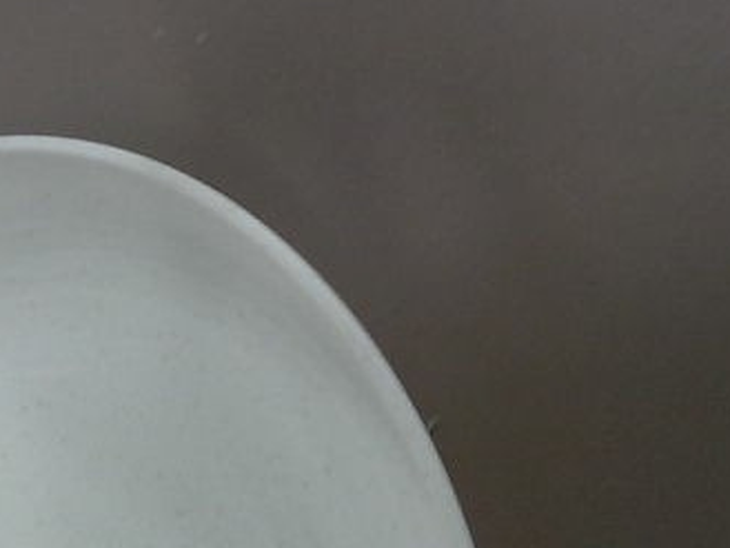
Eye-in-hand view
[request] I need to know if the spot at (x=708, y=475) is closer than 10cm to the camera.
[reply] No
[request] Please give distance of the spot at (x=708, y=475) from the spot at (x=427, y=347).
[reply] Approximately 69mm
